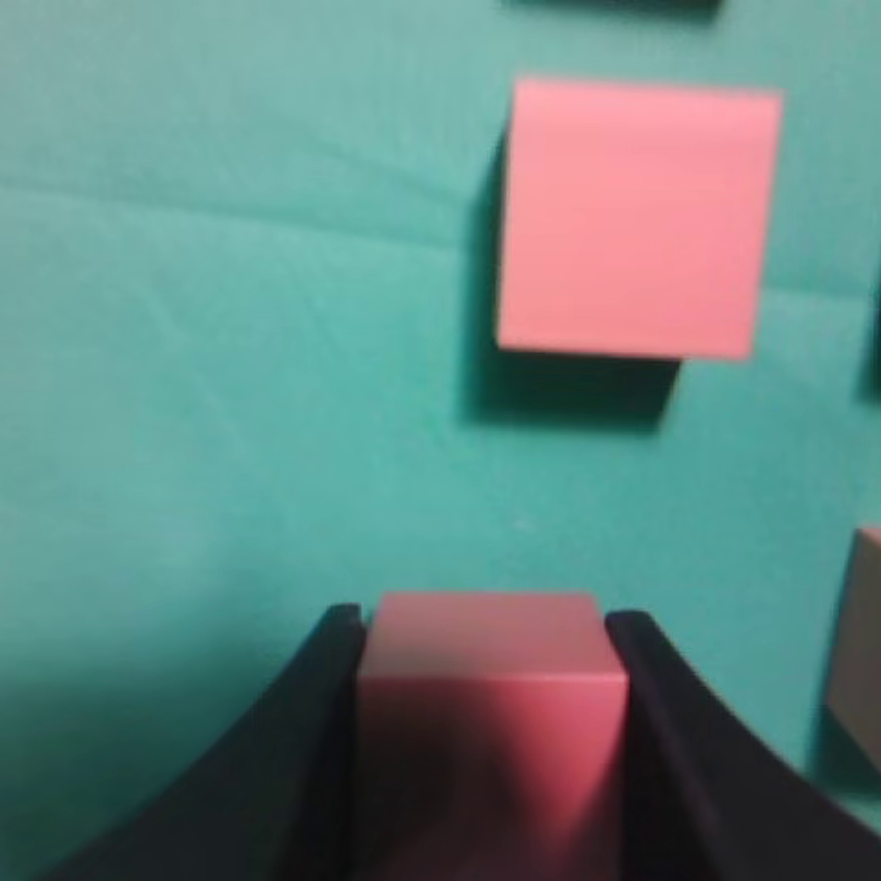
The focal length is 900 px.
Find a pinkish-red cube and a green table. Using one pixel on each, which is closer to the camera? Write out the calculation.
Pinkish-red cube: pixel (487, 707), depth ≈ 10.1 cm
Green table: pixel (177, 368), depth ≈ 13.7 cm
Compare the depths: 10.1 < 13.7
Closer: pinkish-red cube
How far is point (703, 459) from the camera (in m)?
0.140
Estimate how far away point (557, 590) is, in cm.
14.4
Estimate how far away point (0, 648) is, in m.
0.147
